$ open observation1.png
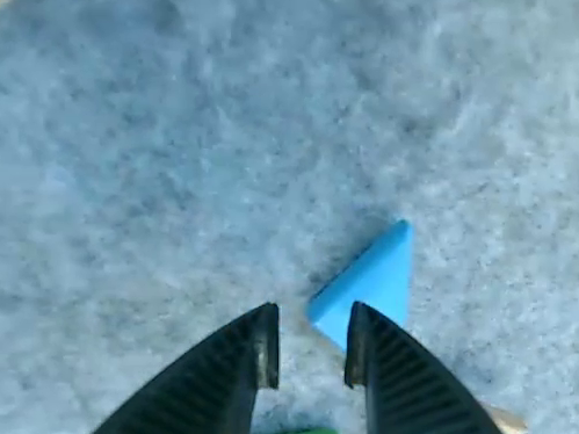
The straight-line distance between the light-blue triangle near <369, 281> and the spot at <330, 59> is 5.3 cm.
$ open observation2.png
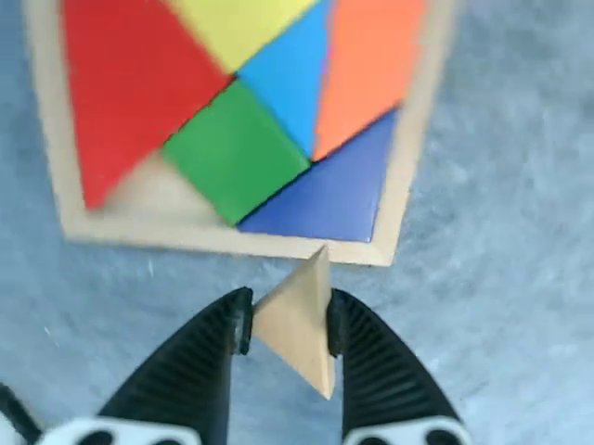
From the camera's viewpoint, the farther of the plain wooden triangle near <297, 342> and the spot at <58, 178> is the spot at <58, 178>.
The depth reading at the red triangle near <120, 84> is 12.6 cm.
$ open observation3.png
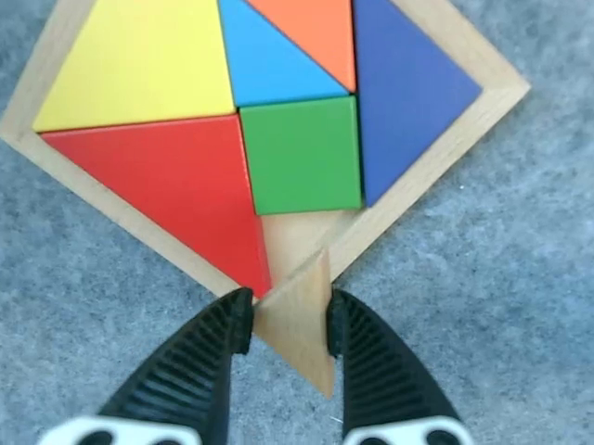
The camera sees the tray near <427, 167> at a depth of 13.1 cm.
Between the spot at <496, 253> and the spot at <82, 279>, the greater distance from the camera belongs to the spot at <82, 279>.
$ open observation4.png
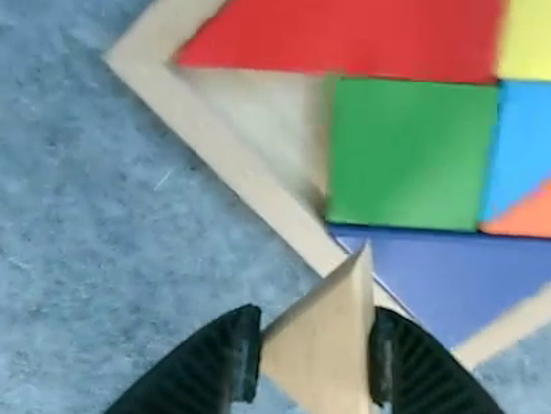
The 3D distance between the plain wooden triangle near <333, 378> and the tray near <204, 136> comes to 6.1 cm.
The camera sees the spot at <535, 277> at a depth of 14.3 cm.
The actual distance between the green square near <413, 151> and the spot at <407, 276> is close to 3.3 cm.
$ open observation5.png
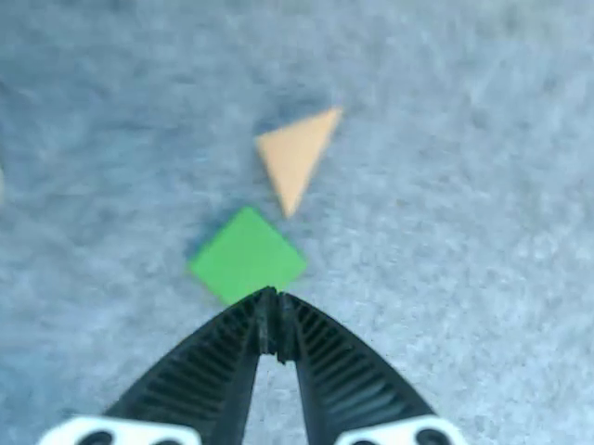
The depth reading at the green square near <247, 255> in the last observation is 16.5 cm.
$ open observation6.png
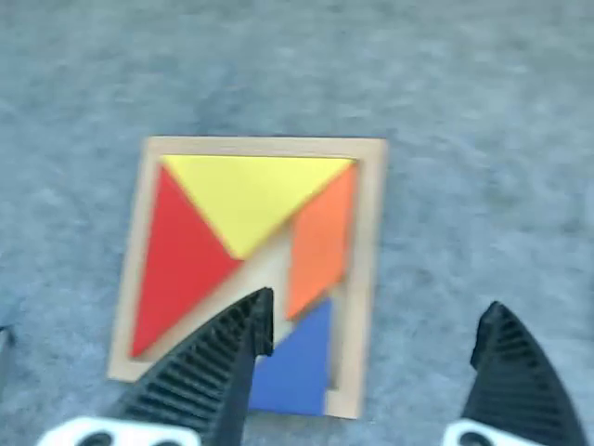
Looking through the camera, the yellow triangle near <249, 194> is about 19.7 cm away.
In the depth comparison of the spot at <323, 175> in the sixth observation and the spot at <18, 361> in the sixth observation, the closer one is the spot at <323, 175> in the sixth observation.
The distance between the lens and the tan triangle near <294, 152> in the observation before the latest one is 15.7 cm.
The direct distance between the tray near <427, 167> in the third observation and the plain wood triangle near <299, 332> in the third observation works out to 6.4 cm.
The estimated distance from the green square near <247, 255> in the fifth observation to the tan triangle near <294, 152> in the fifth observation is 4.4 cm.
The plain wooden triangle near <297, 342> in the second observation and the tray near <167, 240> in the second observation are 6.4 cm apart.
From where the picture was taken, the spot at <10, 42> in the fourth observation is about 14.5 cm away.
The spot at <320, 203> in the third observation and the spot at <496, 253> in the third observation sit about 6.4 cm from each other.
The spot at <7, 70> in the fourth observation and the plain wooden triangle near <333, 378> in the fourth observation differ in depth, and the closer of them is the plain wooden triangle near <333, 378> in the fourth observation.
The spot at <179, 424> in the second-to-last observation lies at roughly 7.7 cm from the camera.
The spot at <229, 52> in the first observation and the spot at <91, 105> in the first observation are 3.2 cm apart.
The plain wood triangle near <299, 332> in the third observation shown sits 12.0 cm from the camera.
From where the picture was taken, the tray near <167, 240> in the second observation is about 15.2 cm away.
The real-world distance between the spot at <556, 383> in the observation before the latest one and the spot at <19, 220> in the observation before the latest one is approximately 25.0 cm.
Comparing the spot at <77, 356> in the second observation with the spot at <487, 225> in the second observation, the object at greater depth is the spot at <77, 356> in the second observation.
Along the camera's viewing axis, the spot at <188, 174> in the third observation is 14.3 cm out.
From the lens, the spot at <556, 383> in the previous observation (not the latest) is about 20.7 cm away.
